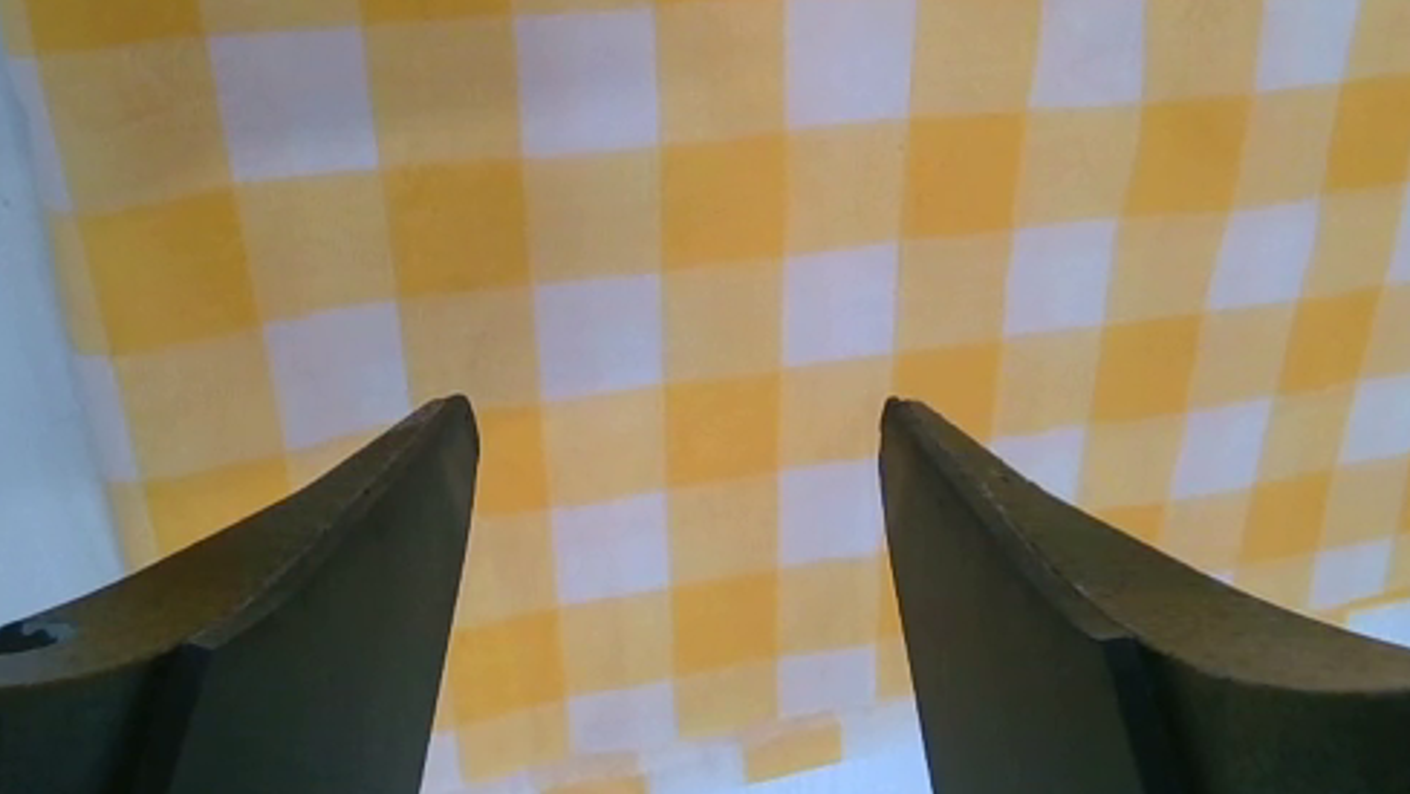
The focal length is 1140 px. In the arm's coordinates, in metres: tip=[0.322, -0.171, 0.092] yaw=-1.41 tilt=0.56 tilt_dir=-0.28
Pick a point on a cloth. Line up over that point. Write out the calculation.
Cloth: pixel (741, 15)
Where the gripper would land: (579, 241)
Offset right in the image ≈ 0.030 m
Offset up in the image ≈ 0.041 m
Image right, in the arm's axes = (cos(yaw), sin(yaw)) = (cos(-1.41), sin(-1.41)) = (0.160, -0.987)
Image up, in the arm's axes = (-sin(yaw), cos(yaw)) = (0.987, 0.160)
Move = offset right · image right + offset up · image up = 0.030 · (0.160, -0.987) + 0.041 · (0.987, 0.160) = (0.045, -0.023) m
Target = tip + move = (0.322, -0.171) + (0.045, -0.023) = (0.367, -0.194) m
Distance to move = √(0.045² + (-0.023)²) = 0.051 m
Lined up before moving (within 0.02 m)? 0.051 ≥ 0.02, so no
